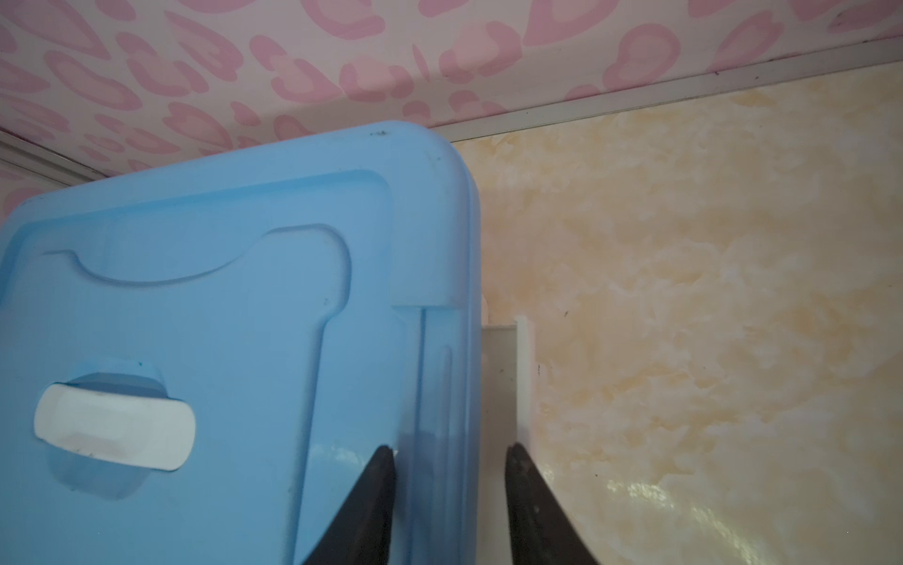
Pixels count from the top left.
(1) Is my end effector aligned on the blue lid inside 4.1 cm? Yes or no?
Solution: no
(2) Test item: indicate whether the white handle is located left or right of the gripper.
Solution: left
(3) Give me the depth of the white handle. In centimeters, please.
Solution: 13.3 cm
(4) From the tips of the fingers, how far forward along the approach axis is the blue lid in centimeters?
Solution: 5.6 cm
